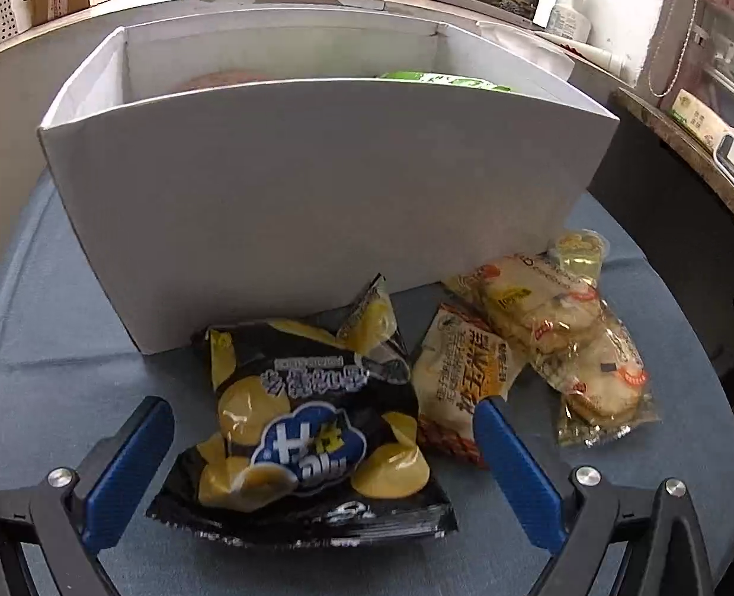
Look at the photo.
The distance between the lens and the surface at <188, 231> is 11 cm.
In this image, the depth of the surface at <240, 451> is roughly 10 cm.
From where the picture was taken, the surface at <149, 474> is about 8 cm away.
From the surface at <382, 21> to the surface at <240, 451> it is 33 cm.
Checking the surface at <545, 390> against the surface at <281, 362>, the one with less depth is the surface at <281, 362>.
